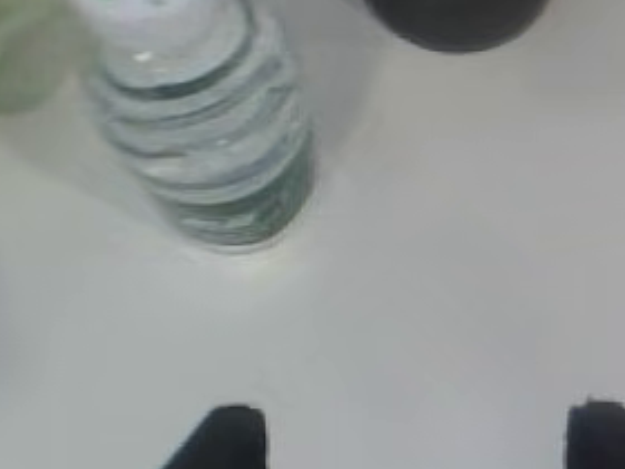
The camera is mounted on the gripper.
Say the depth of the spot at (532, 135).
Roughly 40.0 centimetres.

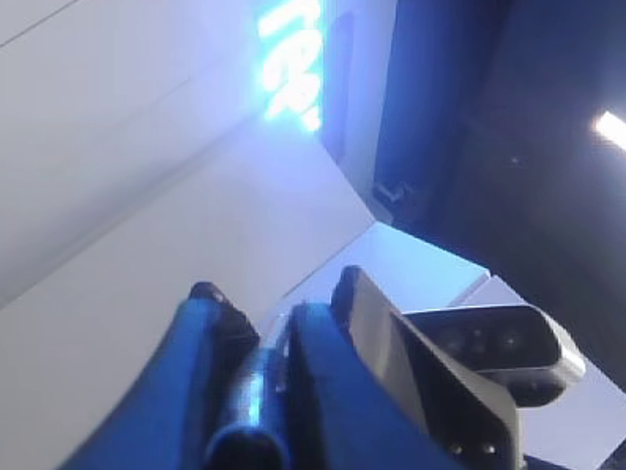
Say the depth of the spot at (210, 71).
Roughly 159.7 centimetres.

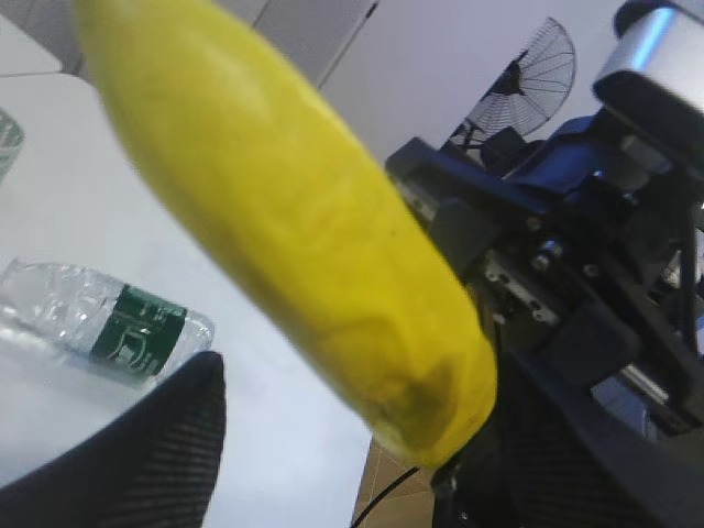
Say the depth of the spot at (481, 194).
Roughly 22.6 centimetres.

